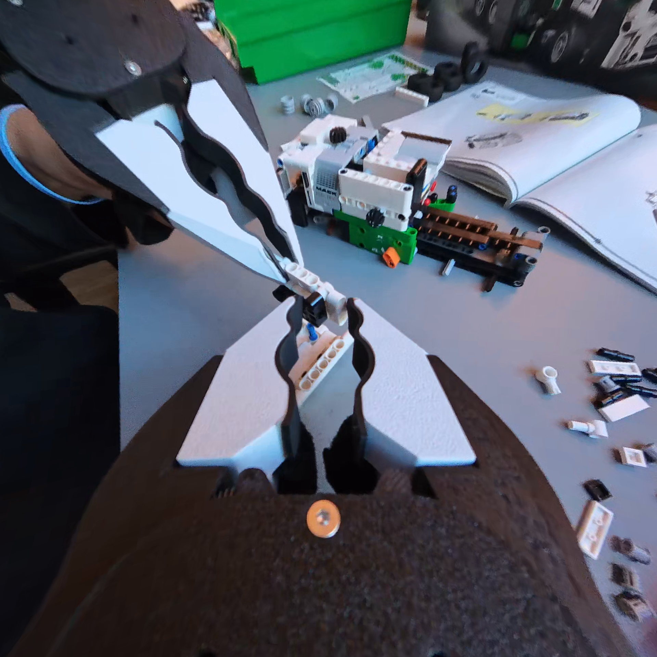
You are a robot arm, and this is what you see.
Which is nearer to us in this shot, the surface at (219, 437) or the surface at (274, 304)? surface at (219, 437)
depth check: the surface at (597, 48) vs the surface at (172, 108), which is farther surface at (597, 48)
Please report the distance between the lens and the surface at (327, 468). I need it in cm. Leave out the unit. 15.7
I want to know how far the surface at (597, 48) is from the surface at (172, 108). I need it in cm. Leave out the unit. 47.5
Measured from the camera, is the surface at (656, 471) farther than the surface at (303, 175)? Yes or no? no
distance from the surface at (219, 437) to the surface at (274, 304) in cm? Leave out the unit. 16.0
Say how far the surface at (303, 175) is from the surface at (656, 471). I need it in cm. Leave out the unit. 27.7
